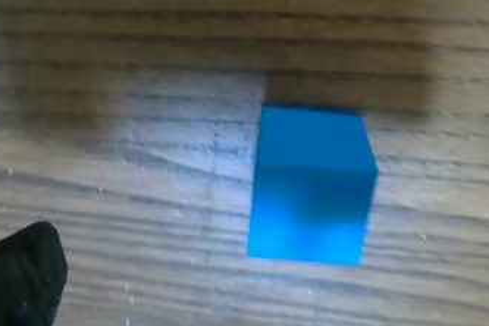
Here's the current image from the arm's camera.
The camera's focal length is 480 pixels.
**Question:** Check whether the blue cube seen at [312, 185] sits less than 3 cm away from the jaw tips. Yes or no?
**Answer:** yes

